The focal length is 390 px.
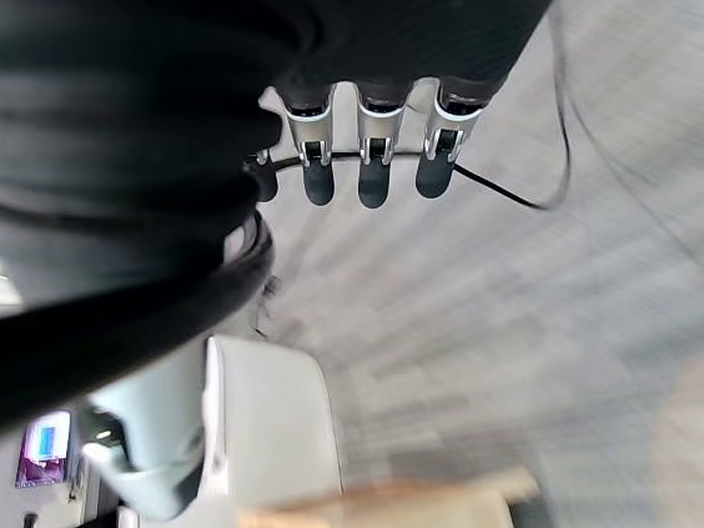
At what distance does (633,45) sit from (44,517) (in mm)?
2142

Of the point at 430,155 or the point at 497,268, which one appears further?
the point at 497,268

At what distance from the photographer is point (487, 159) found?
33.34 inches

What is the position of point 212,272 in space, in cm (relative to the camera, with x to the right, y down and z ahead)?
(-2.4, 0.1, 6.6)

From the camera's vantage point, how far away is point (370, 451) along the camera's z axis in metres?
1.053

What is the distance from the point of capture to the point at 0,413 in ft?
0.158

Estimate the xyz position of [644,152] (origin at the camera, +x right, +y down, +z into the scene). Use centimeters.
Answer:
(43.4, -16.4, 61.6)

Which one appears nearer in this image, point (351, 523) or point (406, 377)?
point (351, 523)

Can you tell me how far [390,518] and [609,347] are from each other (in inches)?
16.52

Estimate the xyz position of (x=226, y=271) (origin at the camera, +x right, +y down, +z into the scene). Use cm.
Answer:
(-2.2, 0.1, 6.9)

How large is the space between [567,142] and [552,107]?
7.6cm

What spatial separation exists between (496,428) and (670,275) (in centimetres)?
39.0

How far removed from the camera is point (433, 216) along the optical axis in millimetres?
956

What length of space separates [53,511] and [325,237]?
1.442 meters

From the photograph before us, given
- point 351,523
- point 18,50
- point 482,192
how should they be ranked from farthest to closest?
point 482,192 → point 351,523 → point 18,50

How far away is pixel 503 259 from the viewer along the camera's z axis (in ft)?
2.586

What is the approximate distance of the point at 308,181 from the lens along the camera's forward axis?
16.6cm

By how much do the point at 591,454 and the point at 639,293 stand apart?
0.853 feet

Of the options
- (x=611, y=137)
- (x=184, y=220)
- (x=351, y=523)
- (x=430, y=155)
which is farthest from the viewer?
(x=611, y=137)

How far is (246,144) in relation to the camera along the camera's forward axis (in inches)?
2.49

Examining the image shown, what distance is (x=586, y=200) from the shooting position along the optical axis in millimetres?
674

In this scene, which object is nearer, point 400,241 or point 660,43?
point 660,43

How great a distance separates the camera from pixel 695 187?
559 millimetres
